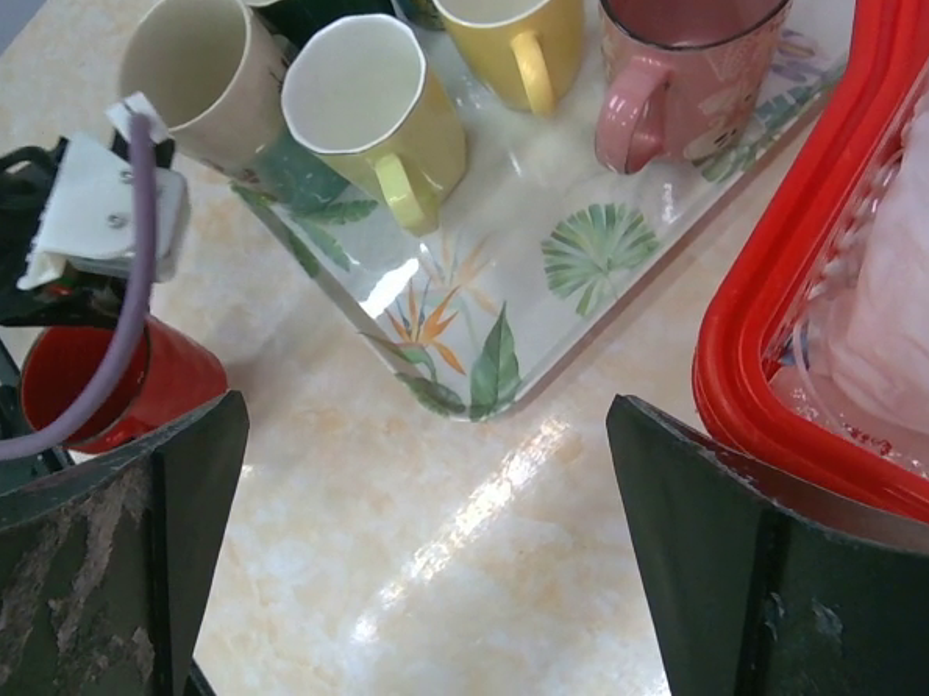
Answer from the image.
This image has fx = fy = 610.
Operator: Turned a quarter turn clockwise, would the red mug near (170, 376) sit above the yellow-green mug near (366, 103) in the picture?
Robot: yes
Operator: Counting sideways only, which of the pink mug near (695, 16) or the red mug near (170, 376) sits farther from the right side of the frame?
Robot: the red mug
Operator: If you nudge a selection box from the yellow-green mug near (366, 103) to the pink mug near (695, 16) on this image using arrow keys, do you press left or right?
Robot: right
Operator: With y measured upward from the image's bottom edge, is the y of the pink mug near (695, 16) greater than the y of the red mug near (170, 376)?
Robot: yes
